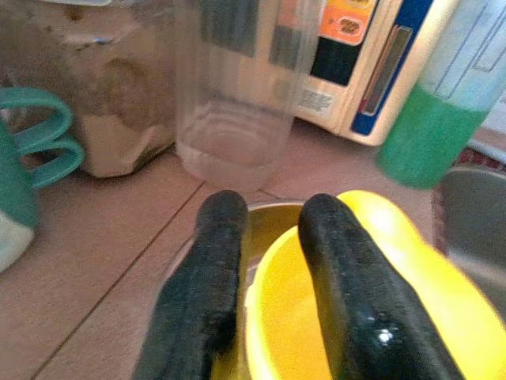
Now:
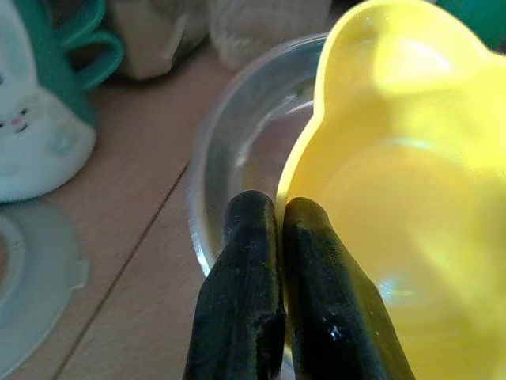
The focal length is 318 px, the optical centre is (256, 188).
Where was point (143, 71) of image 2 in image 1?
[103, 171]
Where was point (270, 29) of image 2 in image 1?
[232, 148]
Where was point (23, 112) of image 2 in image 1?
out of view
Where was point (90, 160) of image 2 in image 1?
[24, 255]
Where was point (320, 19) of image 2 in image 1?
[279, 144]
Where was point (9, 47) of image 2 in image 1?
out of view
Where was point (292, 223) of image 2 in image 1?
on the gripper
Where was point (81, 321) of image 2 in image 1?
out of view
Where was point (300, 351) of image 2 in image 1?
on the gripper
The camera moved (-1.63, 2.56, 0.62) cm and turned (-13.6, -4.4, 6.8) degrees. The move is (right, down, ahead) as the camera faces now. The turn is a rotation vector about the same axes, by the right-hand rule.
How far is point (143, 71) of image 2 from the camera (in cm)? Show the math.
Same point in image 1: (103, 171)
Lens distortion: small
Without the rotation = (103, 171) rotated by (13.6, 4.4, -6.8) degrees = (122, 112)
Disparity in y = 112 - 71 = 41 px
Pixels from centre = 112 - 188 = -76 px
Depth = (focal length * move down - pixels from centre * move ahead) / disparity = (318 * 2.56 - (-76) * 0.62) / 41 = (814.08 - (-47.12)) / 41 = 861.2 / 41 = 21.0 cm
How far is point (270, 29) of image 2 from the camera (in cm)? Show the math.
Same point in image 1: (232, 148)
Lens distortion: small
Without the rotation = (232, 148) rotated by (13.6, 4.4, -6.8) degrees = (246, 70)
Disparity in y = 70 - 29 = 41 px
Pixels from centre = 70 - 188 = -118 px
Depth = (focal length * move down - pixels from centre * move ahead) / disparity = (318 * 2.56 - (-118) * 0.62) / 41 = (814.08 - (-73.16)) / 41 = 887.24 / 41 = 21.6 cm
